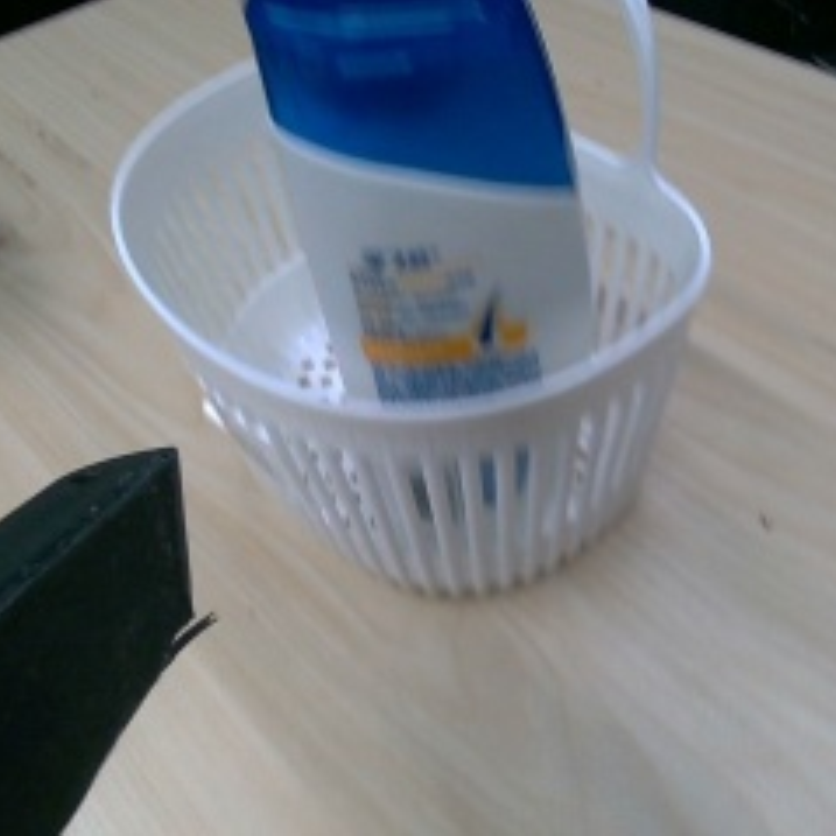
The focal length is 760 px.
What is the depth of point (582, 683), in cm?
21.7
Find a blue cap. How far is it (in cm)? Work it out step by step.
Position in the image: (407, 78)
Edge pixels: (267, 90), (554, 90)
Apparent size = 554 - 267 = 287 px
Physical size: about 5.1 cm
Distance from the camera = focal length * physical size / apparent size = 760 * 5.1 / 287 = 13.5 cm
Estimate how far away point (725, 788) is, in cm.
19.8
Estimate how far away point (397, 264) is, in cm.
14.8
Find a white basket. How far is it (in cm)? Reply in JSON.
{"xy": [463, 491], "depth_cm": 18.0}
